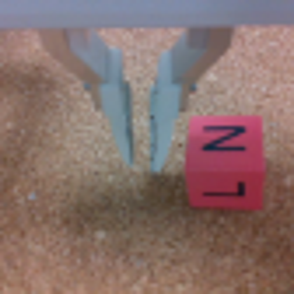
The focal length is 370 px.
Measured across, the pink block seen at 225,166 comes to 34 mm.
